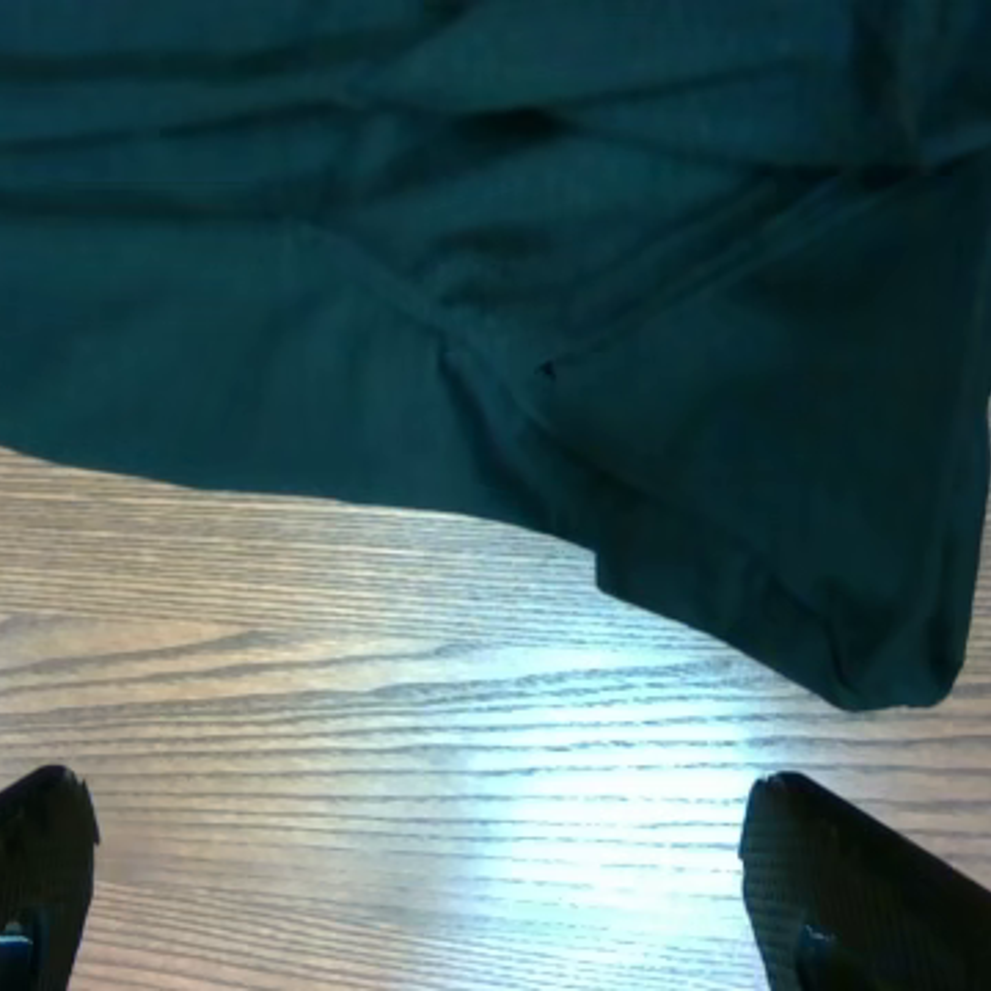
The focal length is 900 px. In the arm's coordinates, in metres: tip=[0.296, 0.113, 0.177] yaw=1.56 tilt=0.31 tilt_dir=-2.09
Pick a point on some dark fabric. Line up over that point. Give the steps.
Dark fabric: pixel (568, 265)
Spot straight below the gripper: (584, 446)
Gap right in the image: about -0.007 m
Gap up in the image: about 0.052 m
Image right, in the arm's axes = (cos(yaw), sin(yaw)) = (cos(1.56), sin(1.56)) = (0.011, 1.000)
Image up, in the arm's axes = (-sin(yaw), cos(yaw)) = (-1.000, 0.011)
Move = gap right * image right + gap up * image up = -0.007 * (0.011, 1.000) + 0.052 * (-1.000, 0.011) = (-0.052, -0.006) m
New position = tip + move = (0.296, 0.113) + (-0.052, -0.006) = (0.244, 0.107) m
Distance to move = sqrt((-0.052)^2 + (-0.006)^2) = 0.052 m
Lined up before the move (within 0.02 m)? 0.052 >= 0.02, so no
